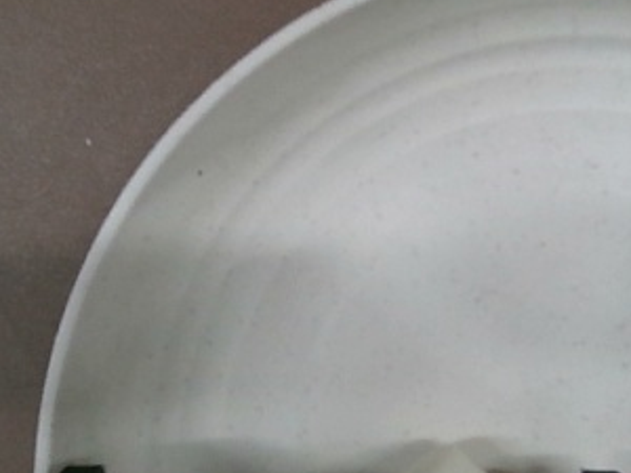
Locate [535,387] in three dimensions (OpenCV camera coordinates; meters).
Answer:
(0.045, 0.031, 0.163)

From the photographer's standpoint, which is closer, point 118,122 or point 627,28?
point 627,28

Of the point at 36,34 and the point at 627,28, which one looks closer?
the point at 627,28

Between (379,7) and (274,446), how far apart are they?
91mm

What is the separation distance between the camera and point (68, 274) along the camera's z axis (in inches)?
7.16

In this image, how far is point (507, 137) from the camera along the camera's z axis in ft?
0.527

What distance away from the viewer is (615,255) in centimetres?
15.9

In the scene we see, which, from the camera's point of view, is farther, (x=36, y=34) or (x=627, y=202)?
(x=36, y=34)

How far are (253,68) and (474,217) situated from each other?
53mm

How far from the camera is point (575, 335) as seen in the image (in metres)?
0.162

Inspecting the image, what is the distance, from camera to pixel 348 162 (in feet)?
0.541

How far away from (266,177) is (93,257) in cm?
3.6

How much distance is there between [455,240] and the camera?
164mm

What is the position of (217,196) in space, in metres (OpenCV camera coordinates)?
(-0.019, -0.008, 0.162)

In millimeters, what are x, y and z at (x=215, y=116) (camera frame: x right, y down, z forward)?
(-18, -23, 155)

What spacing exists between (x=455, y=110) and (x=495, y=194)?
0.019 m

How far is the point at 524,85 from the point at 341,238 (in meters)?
0.048

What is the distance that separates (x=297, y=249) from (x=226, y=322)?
0.021m

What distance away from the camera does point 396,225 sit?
6.48 inches

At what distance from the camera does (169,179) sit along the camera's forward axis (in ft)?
0.517

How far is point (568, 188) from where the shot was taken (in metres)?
0.160
